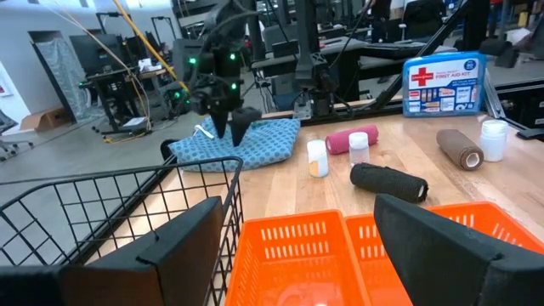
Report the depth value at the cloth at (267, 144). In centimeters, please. 58.0 centimeters.
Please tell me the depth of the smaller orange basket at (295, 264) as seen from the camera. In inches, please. 12.5 inches.
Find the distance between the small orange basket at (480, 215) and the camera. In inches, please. 10.8 inches.
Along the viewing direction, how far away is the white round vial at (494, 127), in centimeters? 41.7 centimeters.
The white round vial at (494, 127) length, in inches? 2.5 inches.
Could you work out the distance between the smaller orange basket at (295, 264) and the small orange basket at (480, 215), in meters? 0.199 meters.
